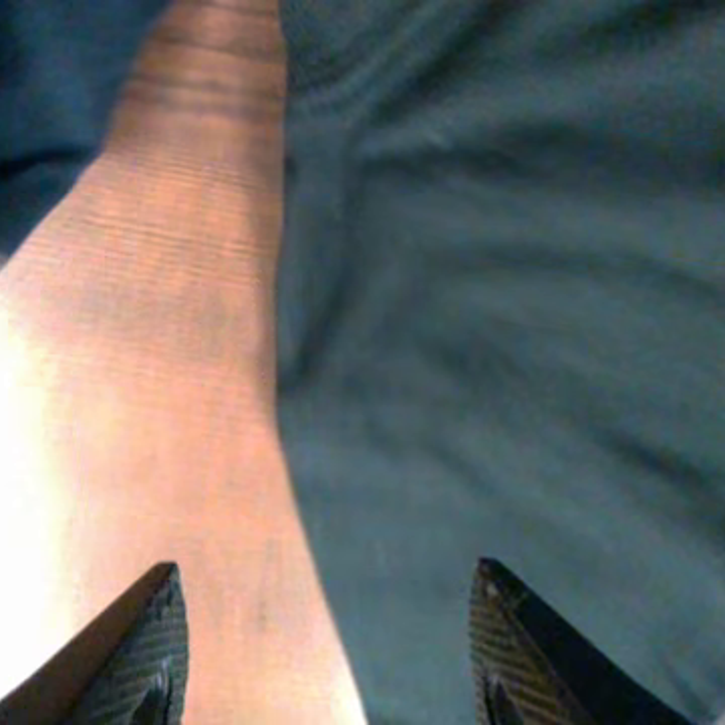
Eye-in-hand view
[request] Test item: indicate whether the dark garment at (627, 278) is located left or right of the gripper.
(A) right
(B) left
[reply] A
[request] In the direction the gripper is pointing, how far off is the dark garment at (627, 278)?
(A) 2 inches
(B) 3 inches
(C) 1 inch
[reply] B
